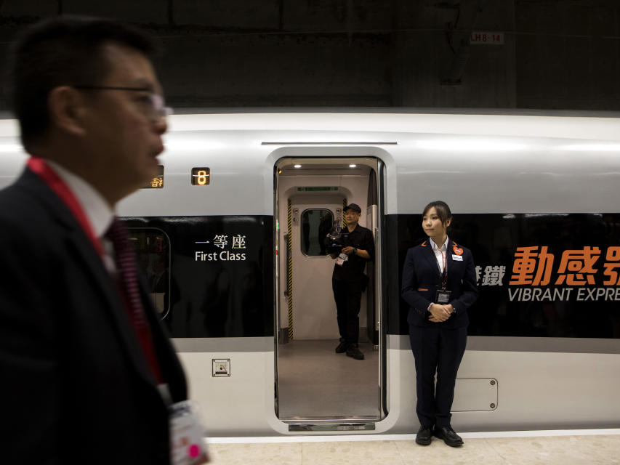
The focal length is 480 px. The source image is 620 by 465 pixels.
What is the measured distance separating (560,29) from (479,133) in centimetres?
654

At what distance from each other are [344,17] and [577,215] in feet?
21.0

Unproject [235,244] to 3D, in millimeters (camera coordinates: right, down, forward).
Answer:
(-575, 93, 3706)

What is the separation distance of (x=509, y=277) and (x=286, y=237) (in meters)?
4.58

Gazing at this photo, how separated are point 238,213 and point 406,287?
1.43 metres

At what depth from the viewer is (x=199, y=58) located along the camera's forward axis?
347 inches

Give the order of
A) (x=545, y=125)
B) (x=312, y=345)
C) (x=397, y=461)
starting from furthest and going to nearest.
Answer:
1. (x=312, y=345)
2. (x=545, y=125)
3. (x=397, y=461)

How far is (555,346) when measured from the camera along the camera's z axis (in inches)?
149

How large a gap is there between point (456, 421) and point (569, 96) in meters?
7.51

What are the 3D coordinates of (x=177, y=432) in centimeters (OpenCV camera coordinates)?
(-27, 40, 96)

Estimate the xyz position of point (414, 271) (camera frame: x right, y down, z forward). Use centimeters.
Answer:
(81, 30, 368)

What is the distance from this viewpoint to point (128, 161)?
2.97ft

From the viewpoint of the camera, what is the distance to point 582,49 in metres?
8.79

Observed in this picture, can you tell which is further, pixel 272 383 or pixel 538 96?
pixel 538 96

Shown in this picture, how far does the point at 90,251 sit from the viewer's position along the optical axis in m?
0.79

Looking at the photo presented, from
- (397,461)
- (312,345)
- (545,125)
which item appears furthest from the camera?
(312,345)

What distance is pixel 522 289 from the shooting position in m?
3.79

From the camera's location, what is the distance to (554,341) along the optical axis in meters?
3.78

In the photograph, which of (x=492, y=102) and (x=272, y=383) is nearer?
(x=272, y=383)

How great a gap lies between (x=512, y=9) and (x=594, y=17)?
6.31 ft

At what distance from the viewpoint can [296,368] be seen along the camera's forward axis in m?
6.21

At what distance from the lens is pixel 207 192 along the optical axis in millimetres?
3737

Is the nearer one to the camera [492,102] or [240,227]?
[240,227]
